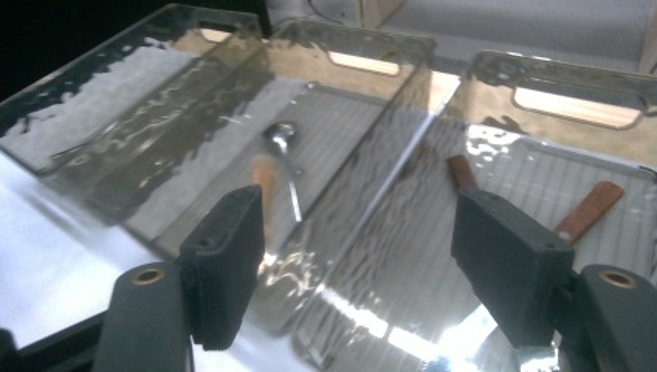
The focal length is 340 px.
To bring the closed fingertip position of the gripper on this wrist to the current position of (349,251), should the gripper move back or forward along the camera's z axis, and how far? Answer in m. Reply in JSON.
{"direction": "forward", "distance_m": 0.061}

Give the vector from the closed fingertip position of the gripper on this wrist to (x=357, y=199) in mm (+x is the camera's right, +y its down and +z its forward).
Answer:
(12, 3, 135)

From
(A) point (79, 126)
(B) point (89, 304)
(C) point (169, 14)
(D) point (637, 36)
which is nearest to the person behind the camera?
(B) point (89, 304)

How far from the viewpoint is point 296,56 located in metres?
0.371

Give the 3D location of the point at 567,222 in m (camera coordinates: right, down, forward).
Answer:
(0.171, 0.026, 0.238)

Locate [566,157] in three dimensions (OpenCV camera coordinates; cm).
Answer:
(20.0, -2.4, 28.1)

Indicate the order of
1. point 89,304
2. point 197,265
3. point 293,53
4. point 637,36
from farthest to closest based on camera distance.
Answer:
point 637,36 → point 293,53 → point 89,304 → point 197,265

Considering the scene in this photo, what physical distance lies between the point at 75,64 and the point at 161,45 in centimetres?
10.9

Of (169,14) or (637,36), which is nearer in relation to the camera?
(169,14)

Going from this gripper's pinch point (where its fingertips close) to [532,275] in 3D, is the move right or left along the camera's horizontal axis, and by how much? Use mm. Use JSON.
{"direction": "right", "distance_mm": 33}

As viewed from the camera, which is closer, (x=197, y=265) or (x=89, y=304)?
(x=197, y=265)

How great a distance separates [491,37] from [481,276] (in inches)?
73.14

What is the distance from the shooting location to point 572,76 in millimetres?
244

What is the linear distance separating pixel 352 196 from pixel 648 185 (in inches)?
8.92

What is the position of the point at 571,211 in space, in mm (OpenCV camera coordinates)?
(182, 19, 250)

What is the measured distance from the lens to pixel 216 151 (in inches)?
12.50

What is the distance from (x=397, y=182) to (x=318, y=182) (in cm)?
11.7

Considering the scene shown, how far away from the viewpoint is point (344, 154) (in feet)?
1.058

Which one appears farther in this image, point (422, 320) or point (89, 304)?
point (89, 304)

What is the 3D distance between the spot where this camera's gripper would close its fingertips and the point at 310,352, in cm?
9.9

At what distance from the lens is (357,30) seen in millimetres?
322

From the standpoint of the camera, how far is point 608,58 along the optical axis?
4.609 ft

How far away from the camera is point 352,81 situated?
0.373 meters

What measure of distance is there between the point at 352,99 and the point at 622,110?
0.231m

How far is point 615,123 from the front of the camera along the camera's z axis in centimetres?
25.2

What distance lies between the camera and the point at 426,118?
1.100ft

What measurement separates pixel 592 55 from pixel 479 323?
5.677 feet
